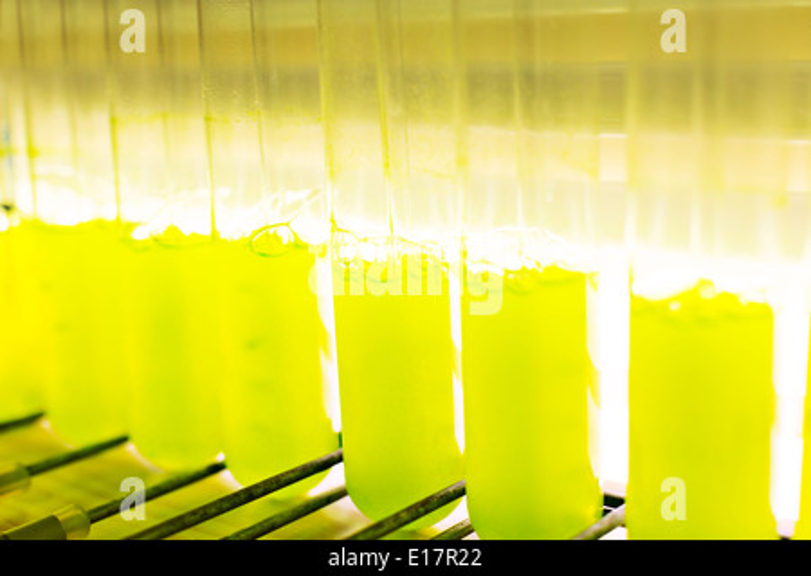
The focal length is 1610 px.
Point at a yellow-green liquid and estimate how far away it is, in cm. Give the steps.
Location: (395, 396)
Edges: (368, 263), (411, 528)
Size in pixels = √((411 - 368)² + (528 - 263)²) = 268 px
Real size ≈ 6.2 cm
Depth = focal length × real size / size in pixels = 1610 × 6.2 / 268 = 37.2 cm
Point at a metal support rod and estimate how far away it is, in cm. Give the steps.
Location: (238, 499)
Edges: (125, 539), (343, 454)
Size in pixels = √((343 - 125)² + (539 - 454)²) = 234 px
Real size ≈ 5.5 cm
Depth = focal length × real size / size in pixels = 1610 × 5.5 / 234 = 37.8 cm
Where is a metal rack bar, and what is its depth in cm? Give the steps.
Location: (289, 515)
Edges: (220, 539), (345, 490)
Size in pixels = √((345 - 220)² + (539 - 490)²) = 134 px
Real size ≈ 3.1 cm
Depth = focal length × real size / size in pixels = 1610 × 3.1 / 134 = 37.2 cm
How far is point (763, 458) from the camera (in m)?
0.334
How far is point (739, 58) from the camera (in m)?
0.319
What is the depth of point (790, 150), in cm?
32.1
